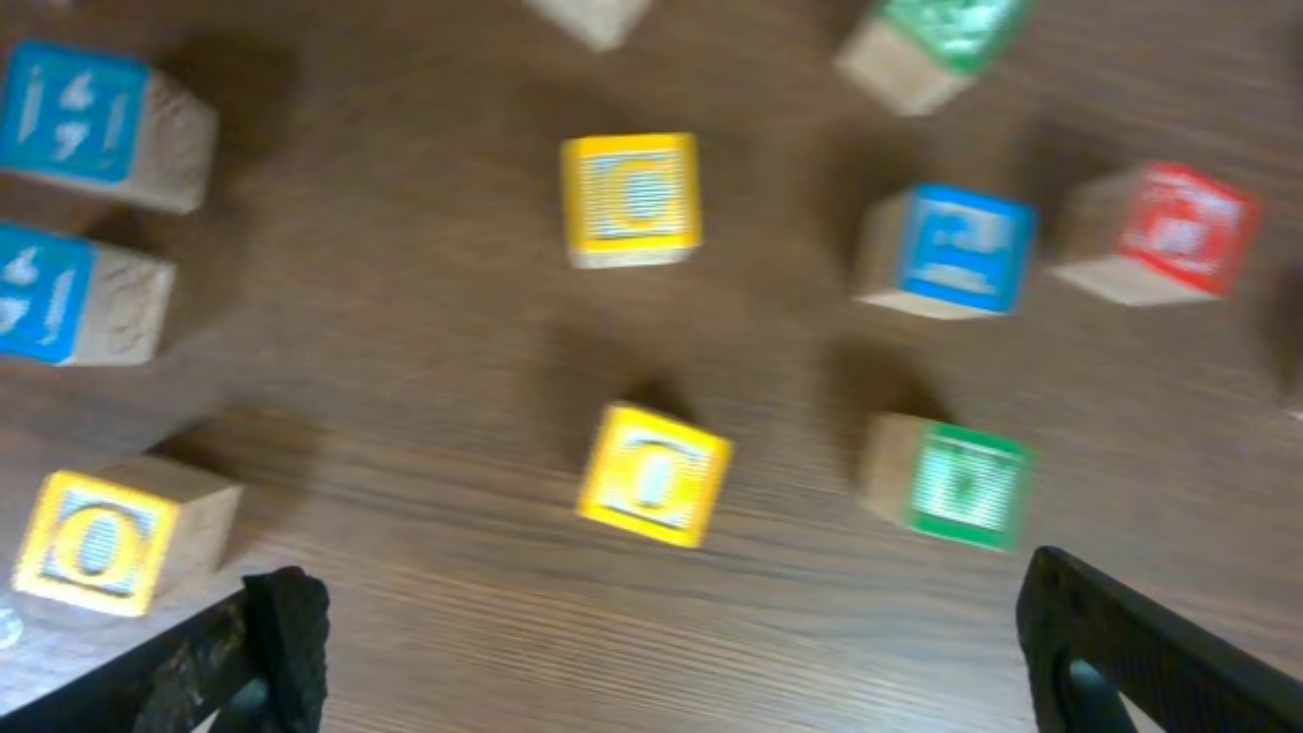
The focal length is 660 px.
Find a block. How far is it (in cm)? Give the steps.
Pixel: (106, 131)
Edges: (94, 191), (121, 60)
Apparent size = √((121 − 94)² + (191 − 60)²) = 134 px
Real size ≈ 3.3 cm
Distance from the camera = focal length × real size ÷ apparent size = 660 × 3.3 ÷ 134 = 16.3 cm
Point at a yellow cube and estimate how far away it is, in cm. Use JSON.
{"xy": [632, 172], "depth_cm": 17.2}
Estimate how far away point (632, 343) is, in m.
0.203
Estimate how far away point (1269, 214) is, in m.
0.220
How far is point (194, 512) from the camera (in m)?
0.171
